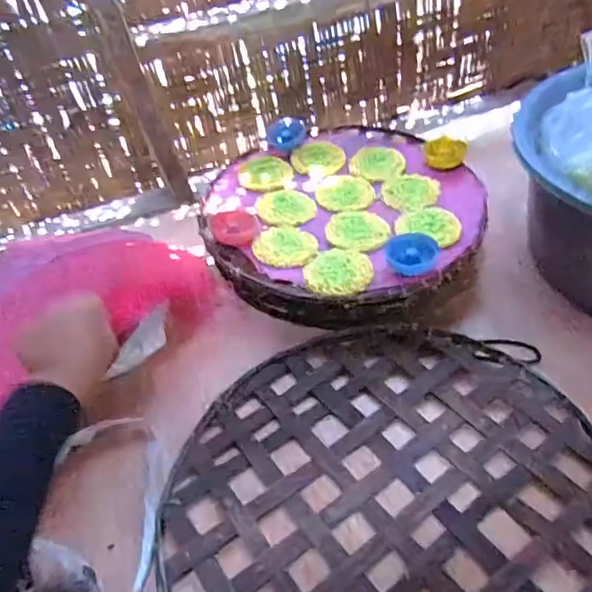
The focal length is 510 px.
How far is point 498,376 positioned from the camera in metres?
0.546

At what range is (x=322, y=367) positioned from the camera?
1.894ft

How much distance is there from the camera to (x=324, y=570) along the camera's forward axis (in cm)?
43.3

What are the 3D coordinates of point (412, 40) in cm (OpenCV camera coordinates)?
(22.4, -49.0, 98.8)

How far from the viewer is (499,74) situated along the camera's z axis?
3.591ft

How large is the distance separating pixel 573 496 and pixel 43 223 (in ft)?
3.009

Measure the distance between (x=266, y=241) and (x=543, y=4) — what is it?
843 mm

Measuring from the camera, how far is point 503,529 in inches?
17.46

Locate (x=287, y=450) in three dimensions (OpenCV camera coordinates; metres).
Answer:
(-0.009, 0.154, 0.514)

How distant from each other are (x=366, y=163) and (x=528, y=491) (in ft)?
1.564

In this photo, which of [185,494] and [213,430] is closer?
[185,494]

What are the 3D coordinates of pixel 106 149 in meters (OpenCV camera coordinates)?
(-0.346, -0.267, 0.938)

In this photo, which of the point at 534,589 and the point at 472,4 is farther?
the point at 472,4

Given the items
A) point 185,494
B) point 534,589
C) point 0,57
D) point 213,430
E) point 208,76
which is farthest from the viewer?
point 208,76

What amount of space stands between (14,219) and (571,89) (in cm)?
92.2

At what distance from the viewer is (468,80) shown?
3.540 ft

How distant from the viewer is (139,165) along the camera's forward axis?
3.207 ft

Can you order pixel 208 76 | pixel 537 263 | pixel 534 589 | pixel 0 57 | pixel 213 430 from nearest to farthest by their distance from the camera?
pixel 534 589 < pixel 213 430 < pixel 537 263 < pixel 0 57 < pixel 208 76

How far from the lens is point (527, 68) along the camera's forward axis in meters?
1.117

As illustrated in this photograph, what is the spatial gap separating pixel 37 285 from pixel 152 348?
215 mm

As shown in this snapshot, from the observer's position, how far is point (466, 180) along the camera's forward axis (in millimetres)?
701

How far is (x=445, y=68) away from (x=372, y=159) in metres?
0.443

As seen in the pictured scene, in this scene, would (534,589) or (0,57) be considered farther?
(0,57)
